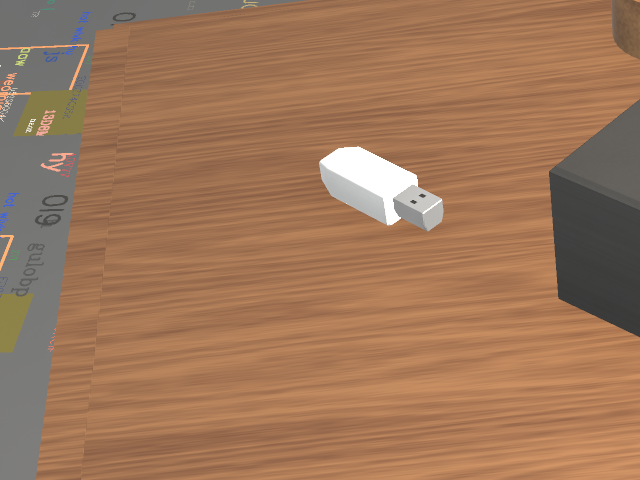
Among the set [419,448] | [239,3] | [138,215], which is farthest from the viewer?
[239,3]

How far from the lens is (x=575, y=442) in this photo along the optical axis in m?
0.47

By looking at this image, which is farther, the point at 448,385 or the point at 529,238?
the point at 529,238

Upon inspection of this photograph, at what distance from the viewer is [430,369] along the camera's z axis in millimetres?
503

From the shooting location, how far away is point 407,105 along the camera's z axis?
59.8 centimetres

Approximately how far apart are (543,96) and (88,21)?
0.63 m

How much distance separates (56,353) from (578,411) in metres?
0.14

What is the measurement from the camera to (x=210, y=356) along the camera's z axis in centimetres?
51.8

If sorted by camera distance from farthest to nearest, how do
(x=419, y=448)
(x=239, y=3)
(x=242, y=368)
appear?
(x=239, y=3) > (x=242, y=368) > (x=419, y=448)

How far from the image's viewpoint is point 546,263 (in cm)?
53.0

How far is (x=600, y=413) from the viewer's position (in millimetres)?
482

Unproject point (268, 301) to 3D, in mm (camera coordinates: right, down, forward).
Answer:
(-14, 17, 533)

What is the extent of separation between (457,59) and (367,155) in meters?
0.07

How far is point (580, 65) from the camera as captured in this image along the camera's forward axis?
0.60 meters

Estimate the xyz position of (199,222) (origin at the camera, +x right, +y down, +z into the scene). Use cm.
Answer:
(-3.5, -0.5, 56.5)

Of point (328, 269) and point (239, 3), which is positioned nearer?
point (328, 269)

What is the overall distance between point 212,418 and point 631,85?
17.8 centimetres

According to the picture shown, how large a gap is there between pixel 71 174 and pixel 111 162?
470 millimetres

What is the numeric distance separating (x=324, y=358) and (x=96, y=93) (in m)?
0.16

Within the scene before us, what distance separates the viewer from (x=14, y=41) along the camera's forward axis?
117.5cm

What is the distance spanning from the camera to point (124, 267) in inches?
21.78

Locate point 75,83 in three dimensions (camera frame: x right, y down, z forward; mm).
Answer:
(-141, -90, 1129)
